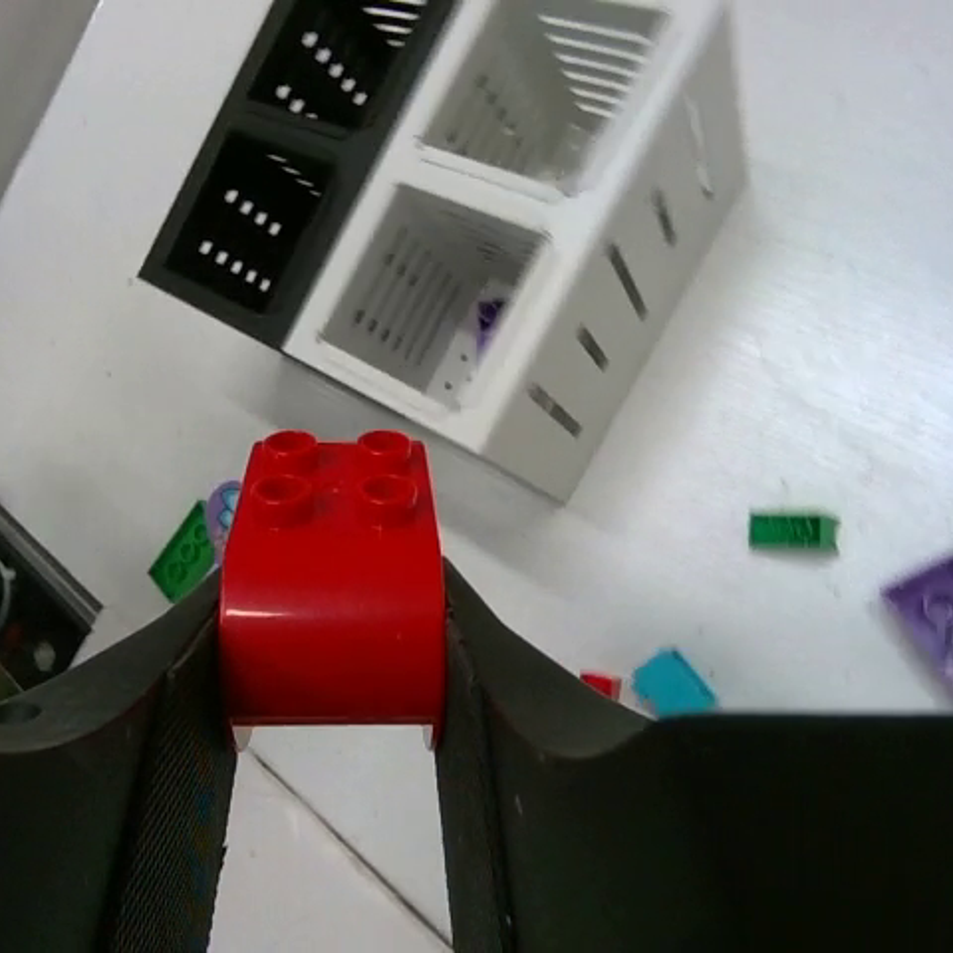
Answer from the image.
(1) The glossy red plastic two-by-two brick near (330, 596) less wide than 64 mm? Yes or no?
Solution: yes
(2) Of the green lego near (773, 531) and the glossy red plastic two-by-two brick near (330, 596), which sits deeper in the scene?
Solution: The more distant is the green lego.
